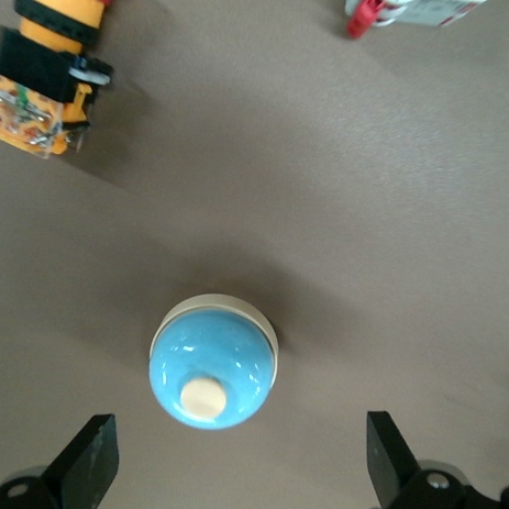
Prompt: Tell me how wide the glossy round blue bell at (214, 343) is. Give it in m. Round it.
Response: 0.06 m

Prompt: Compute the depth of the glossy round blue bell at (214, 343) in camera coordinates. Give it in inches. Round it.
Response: 7 in

